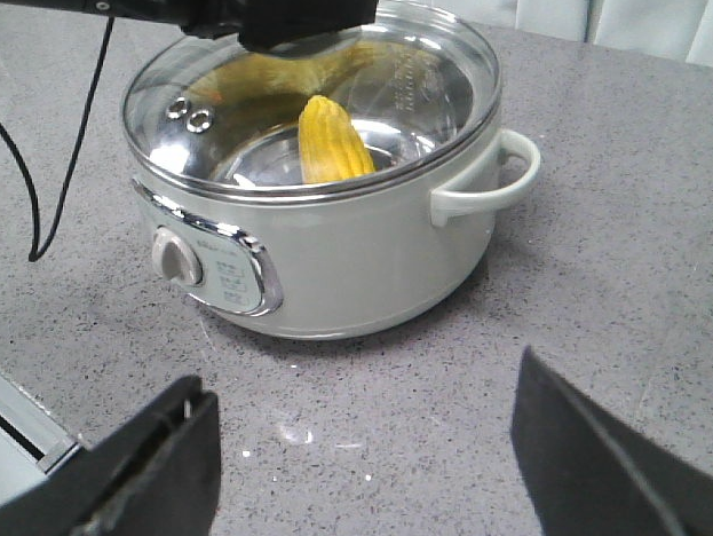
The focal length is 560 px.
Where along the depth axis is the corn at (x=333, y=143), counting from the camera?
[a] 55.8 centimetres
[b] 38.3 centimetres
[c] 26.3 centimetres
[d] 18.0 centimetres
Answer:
b
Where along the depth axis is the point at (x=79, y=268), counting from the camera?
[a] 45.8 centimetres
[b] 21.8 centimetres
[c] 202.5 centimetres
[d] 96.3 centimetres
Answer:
a
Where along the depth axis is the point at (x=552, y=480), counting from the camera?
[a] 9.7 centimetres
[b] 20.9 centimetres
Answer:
a
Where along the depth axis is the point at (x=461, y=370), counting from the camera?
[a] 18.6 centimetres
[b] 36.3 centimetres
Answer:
b
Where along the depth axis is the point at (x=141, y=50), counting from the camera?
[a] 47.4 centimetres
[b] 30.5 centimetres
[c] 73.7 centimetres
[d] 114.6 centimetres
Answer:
c
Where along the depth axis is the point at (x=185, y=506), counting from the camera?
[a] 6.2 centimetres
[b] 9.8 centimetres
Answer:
b
